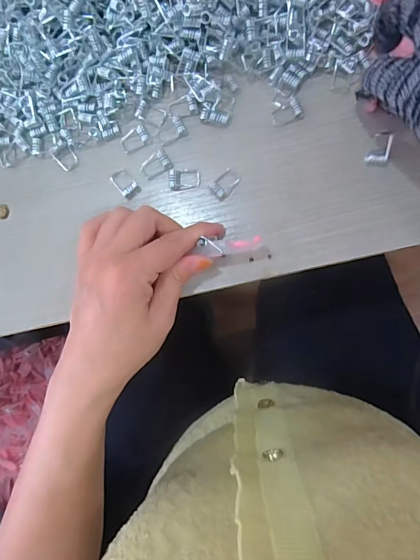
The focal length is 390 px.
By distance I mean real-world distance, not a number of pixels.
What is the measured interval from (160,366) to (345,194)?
0.345 metres

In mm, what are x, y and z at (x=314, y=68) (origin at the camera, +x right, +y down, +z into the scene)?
(76, -153, 286)

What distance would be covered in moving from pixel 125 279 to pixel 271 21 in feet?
0.693

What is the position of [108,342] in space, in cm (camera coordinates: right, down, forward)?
(-6.4, 4.0, 25.0)

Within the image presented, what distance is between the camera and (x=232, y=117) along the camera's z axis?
0.975 feet

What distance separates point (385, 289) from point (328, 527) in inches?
14.57

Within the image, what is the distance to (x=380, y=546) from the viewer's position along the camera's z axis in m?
0.182

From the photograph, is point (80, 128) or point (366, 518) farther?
point (80, 128)

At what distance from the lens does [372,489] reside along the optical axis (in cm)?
21.1

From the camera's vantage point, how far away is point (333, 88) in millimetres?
292

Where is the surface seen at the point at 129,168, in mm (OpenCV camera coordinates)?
(-62, -86, 304)

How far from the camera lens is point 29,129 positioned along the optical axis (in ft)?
1.008

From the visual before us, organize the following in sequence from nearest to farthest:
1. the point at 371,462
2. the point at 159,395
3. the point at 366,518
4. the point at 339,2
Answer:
the point at 366,518, the point at 371,462, the point at 339,2, the point at 159,395

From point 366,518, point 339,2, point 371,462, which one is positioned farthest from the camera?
point 339,2

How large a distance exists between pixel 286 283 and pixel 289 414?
24.9 cm

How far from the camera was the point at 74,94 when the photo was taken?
0.305m

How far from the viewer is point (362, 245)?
0.936 feet

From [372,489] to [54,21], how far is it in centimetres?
37.5

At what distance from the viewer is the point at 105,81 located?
298 mm

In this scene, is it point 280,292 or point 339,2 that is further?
point 280,292

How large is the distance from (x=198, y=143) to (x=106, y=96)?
0.079m

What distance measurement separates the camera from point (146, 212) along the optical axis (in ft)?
0.887
